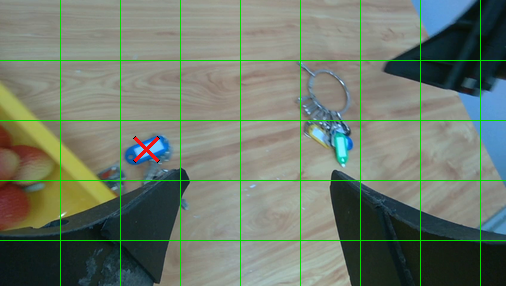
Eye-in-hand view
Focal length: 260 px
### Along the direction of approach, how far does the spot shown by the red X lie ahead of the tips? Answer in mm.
It's 95 mm.

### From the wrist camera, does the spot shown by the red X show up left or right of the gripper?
Left, no doubt.

